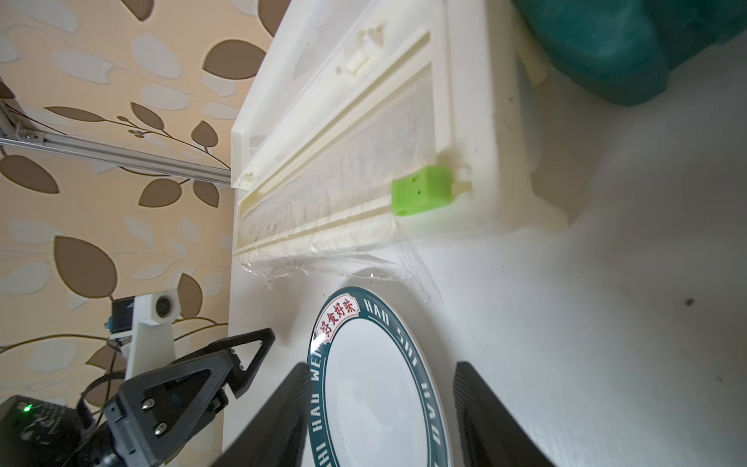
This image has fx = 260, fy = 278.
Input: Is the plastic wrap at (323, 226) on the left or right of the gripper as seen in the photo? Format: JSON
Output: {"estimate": "left"}
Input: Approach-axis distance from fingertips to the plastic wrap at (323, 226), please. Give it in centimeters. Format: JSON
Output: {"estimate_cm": 5.9}
